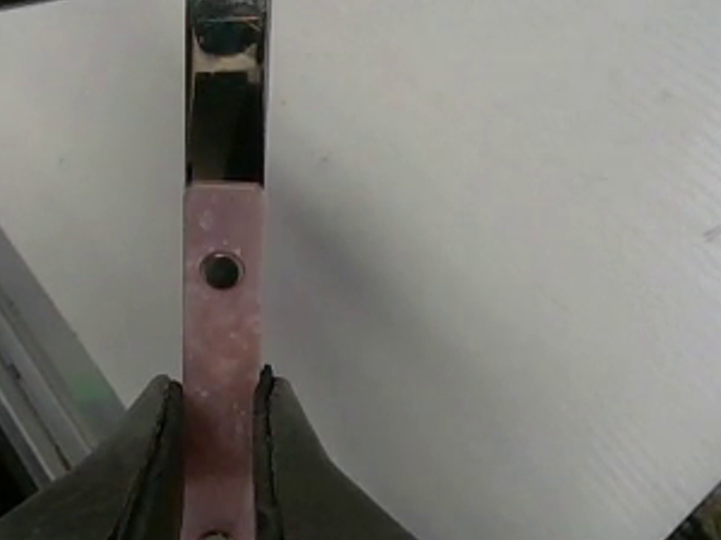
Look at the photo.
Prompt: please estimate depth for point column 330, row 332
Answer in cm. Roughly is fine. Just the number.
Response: 36

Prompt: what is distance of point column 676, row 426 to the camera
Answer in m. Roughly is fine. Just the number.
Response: 0.30

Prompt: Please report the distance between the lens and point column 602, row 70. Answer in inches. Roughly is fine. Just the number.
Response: 13

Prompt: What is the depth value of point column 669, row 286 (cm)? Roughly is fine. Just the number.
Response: 31

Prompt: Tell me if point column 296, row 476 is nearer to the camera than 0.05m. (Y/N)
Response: N

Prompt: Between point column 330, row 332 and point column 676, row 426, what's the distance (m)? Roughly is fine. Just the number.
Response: 0.13

